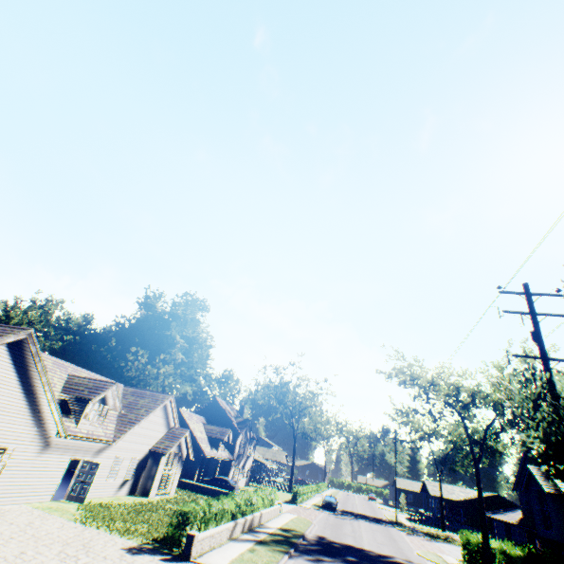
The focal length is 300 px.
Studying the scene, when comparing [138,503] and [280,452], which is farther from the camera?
[280,452]

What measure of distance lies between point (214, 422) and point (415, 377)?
104 ft

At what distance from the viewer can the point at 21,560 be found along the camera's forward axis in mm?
10090

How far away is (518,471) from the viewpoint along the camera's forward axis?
118ft

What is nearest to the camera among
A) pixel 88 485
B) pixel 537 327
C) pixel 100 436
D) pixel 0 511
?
pixel 537 327

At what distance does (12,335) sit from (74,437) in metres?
7.75

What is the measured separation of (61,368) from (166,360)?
5302 centimetres

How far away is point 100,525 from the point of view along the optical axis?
597 inches

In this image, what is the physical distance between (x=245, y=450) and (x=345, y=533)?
960 inches

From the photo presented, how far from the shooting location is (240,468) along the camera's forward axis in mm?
46793

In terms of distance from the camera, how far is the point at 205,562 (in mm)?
13230

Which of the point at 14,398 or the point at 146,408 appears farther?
the point at 146,408

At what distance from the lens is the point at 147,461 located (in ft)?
83.6

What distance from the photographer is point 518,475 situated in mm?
35892

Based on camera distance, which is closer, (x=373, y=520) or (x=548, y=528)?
(x=548, y=528)

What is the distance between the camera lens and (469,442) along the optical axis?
2755 cm

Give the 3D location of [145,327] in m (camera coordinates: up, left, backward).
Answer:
(-12.23, 35.74, -78.61)

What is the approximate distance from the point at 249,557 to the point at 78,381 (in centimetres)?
1589

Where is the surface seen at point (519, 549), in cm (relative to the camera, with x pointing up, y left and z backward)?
(-2161, -1908, -2464)

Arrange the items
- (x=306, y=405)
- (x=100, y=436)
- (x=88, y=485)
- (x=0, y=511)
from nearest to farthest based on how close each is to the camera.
1. (x=0, y=511)
2. (x=88, y=485)
3. (x=100, y=436)
4. (x=306, y=405)

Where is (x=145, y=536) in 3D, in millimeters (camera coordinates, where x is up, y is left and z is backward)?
(-12739, 6836, -15037)

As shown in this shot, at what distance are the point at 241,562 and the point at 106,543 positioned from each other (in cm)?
608

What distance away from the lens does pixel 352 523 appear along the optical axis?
112ft
